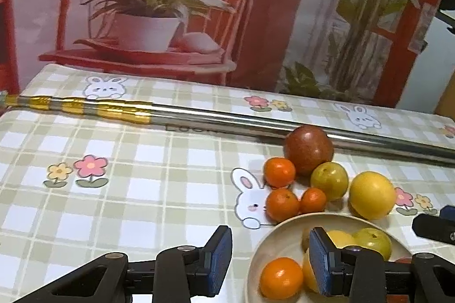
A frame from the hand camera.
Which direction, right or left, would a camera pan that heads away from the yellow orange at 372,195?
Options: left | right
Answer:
left
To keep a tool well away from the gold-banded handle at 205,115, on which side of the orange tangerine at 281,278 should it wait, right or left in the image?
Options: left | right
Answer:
right
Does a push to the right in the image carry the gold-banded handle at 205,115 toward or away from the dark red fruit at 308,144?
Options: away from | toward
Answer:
toward
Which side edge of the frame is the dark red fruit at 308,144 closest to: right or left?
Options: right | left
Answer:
right
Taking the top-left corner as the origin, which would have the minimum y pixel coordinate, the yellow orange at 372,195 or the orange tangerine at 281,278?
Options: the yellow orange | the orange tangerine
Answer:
the yellow orange
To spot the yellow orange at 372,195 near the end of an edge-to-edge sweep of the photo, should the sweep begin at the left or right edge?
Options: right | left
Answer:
left
